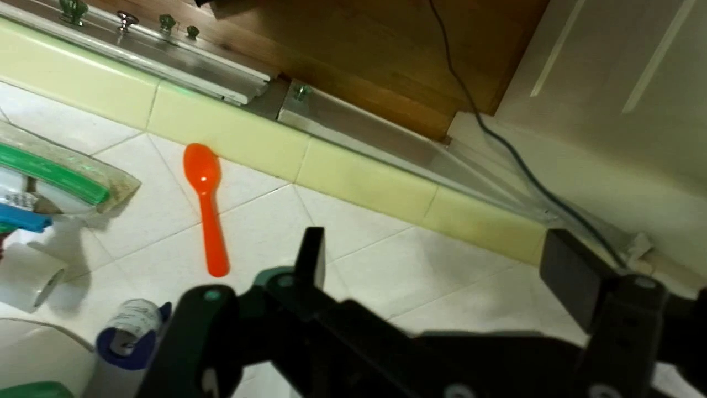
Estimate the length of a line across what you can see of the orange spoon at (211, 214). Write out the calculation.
Physical size ≈ 15.3 cm
Opposite edges: (196, 143), (224, 275)
Apparent size = √((224 − 196)² + (275 − 143)²) = 135 px
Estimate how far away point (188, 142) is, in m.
0.41
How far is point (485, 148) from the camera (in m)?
1.18
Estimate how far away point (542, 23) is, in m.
1.33
